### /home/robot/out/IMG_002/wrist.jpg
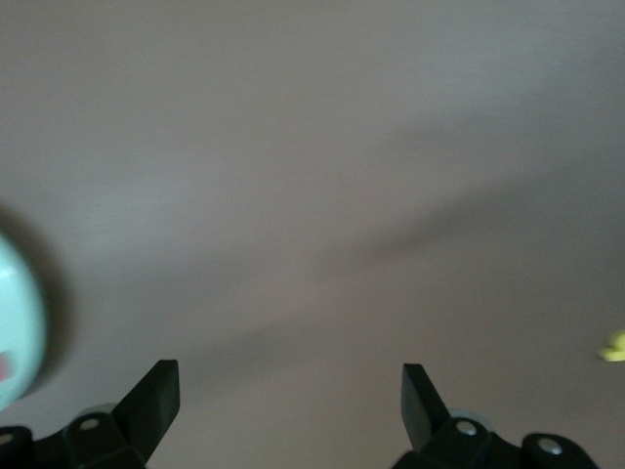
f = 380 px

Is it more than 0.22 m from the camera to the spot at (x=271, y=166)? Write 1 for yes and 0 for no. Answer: 1
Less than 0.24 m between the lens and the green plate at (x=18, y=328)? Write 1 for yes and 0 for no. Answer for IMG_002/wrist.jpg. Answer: 0
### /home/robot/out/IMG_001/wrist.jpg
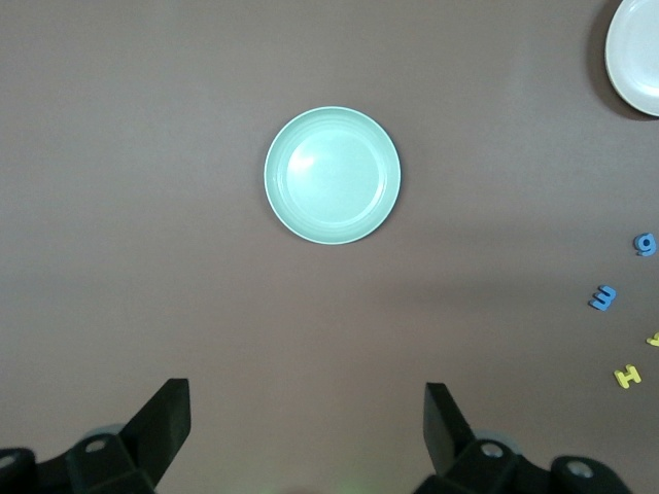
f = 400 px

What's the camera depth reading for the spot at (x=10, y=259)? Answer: Measured from the camera, the spot at (x=10, y=259) is 0.64 m away.
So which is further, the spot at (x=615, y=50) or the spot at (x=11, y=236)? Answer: Of the two, the spot at (x=615, y=50) and the spot at (x=11, y=236), the farther is the spot at (x=11, y=236).
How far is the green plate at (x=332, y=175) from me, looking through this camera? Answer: The depth of the green plate at (x=332, y=175) is 0.60 m.
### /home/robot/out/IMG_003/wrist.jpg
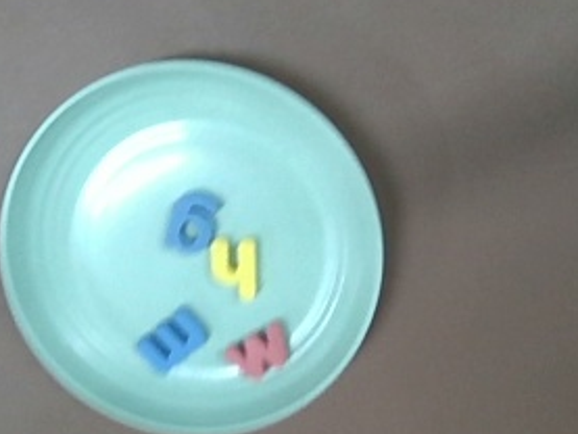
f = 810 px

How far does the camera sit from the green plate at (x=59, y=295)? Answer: Measured from the camera, the green plate at (x=59, y=295) is 0.44 m away.
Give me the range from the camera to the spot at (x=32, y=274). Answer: From where the picture was taken, the spot at (x=32, y=274) is about 0.43 m away.
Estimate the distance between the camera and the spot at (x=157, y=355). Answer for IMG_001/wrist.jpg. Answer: In camera coordinates, the spot at (x=157, y=355) has a depth of 0.67 m.
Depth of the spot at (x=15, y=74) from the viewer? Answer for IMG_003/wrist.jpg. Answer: The z-distance from the camera to the spot at (x=15, y=74) is 0.43 m.
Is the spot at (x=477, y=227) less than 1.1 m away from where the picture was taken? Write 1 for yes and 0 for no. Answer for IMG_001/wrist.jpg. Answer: 1
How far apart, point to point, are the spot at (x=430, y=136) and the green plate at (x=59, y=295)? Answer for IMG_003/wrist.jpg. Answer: The distance separating the spot at (x=430, y=136) and the green plate at (x=59, y=295) is roughly 0.22 m.
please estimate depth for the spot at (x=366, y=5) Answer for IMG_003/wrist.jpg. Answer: From the lens, the spot at (x=366, y=5) is about 0.41 m away.
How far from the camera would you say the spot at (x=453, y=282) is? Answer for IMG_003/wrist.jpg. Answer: Judging by eye, the spot at (x=453, y=282) is 0.44 m from the camera.
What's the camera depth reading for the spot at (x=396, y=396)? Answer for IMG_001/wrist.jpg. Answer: The z-distance from the camera to the spot at (x=396, y=396) is 0.67 m.
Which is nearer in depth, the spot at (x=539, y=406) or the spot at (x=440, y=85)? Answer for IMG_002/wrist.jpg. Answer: Comparing the spot at (x=539, y=406) and the spot at (x=440, y=85), the smaller distance from the camera belongs to the spot at (x=440, y=85).
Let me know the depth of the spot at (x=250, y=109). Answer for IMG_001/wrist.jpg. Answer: The photo places the spot at (x=250, y=109) at a depth of 0.59 m.
